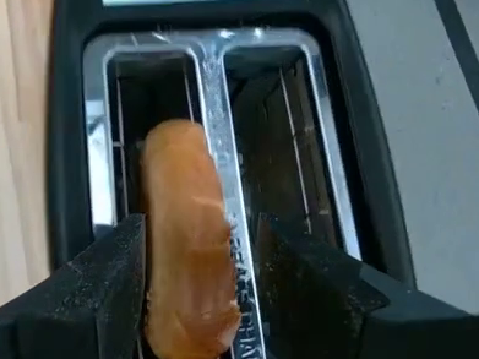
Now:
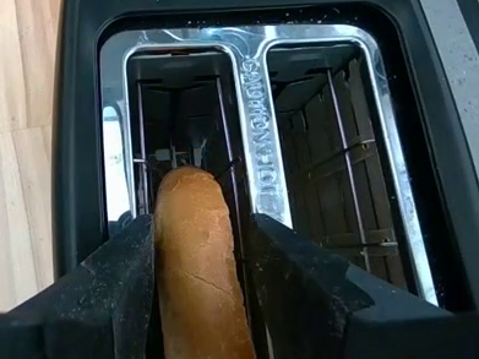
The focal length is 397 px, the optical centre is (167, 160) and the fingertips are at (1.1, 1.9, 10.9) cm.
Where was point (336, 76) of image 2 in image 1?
[287, 73]
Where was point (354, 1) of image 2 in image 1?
[296, 12]
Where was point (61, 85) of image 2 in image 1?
[51, 85]
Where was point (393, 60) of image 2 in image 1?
[330, 61]
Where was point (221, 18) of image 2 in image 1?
[185, 26]
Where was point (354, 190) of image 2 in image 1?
[300, 169]
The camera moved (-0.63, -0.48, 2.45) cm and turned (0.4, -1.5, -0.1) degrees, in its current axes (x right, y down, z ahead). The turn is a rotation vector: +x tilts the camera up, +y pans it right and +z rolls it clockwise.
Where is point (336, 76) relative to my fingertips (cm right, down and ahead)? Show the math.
Same point in image 1: (287, 73)
Lens distortion: small
Without the rotation = (287, 73) rotated by (-0.4, 1.5, 0.1) degrees = (298, 75)
Parallax in x = 298 - 336 = -38 px
Pixels from centre = 298 - 167 = 131 px
Depth = (focal length · move right - pixels from centre · move ahead) / parallax = (397 · (-0.63) - 131 · 2.45) / (-38) = (-250.11 - 320.95) / (-38) = -571.06 / (-38) = 15.0 cm
Right of the camera = (x - centre x) · depth / focal length = (336 - 167) · 15.0 / 397 = 6.4 cm
Down from the camera = (y - centre y) · depth / focal length = (76 - 160) · 15.0 / 397 = -3.2 cm
Offset = (right, down, depth) - fingertips = (6.4, -3.2, 15.0) - (1.1, 1.9, 10.9) = (5.3, -5.1, 4.1) cm
Between the fingers? no
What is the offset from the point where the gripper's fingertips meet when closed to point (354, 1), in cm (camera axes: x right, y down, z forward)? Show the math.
Same point in image 1: (296, 12)
Lens distortion: small
Without the rotation = (296, 12) rotated by (-0.4, 1.5, 0.1) degrees = (307, 14)
Parallax in x = 307 - 354 = -47 px
Pixels from centre = 307 - 167 = 140 px
Depth = (focal length · move right - pixels from centre · move ahead) / parallax = (397 · (-0.63) - 140 · 2.45) / (-47) = (-250.11 - 343) / (-47) = -593.11 / (-47) = 12.6 cm
Right of the camera = (x - centre x) · depth / focal length = (354 - 167) · 12.6 / 397 = 5.9 cm
Down from the camera = (y - centre y) · depth / focal length = (1 - 160) · 12.6 / 397 = -5.0 cm
Offset = (right, down, depth) - fingertips = (5.9, -5.0, 12.6) - (1.1, 1.9, 10.9) = (4.8, -6.9, 1.7) cm
Between the fingers? no
